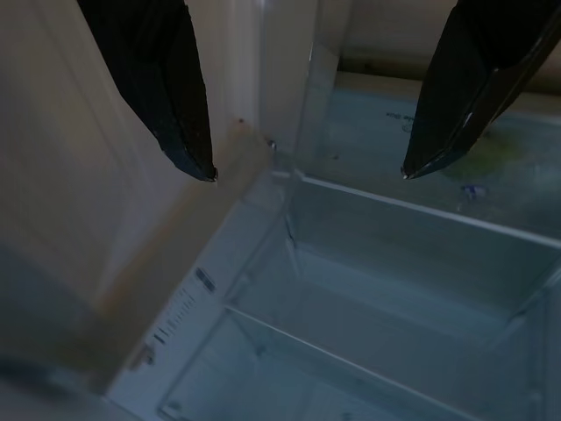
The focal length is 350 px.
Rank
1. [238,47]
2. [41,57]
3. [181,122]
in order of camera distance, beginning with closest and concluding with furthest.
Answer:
1. [181,122]
2. [41,57]
3. [238,47]

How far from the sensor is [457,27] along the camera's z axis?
2.95 inches

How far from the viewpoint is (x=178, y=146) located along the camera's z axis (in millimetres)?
88

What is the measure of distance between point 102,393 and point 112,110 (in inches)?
9.83

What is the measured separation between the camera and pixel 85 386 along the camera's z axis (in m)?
0.319

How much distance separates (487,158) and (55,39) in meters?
0.537

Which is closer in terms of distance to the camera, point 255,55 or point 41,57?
point 41,57

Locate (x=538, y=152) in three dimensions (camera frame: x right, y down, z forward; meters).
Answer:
(0.377, -0.096, 0.501)

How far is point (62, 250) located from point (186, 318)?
220 mm

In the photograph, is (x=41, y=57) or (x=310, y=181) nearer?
(x=41, y=57)

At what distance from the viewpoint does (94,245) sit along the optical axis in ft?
0.972

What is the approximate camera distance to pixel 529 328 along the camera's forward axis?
570 millimetres

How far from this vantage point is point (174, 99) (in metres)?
0.076

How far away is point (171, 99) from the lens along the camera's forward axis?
75mm

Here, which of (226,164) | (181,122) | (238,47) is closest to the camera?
(181,122)

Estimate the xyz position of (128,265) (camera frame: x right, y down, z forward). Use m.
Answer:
(-0.154, 0.048, 0.349)

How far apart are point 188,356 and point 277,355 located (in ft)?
0.855

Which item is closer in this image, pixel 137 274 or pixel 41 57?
pixel 41 57

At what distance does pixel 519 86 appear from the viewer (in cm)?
7.0

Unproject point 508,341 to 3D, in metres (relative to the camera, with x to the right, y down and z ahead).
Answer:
(0.412, 0.224, 0.620)

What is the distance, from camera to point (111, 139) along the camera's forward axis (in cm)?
26.1
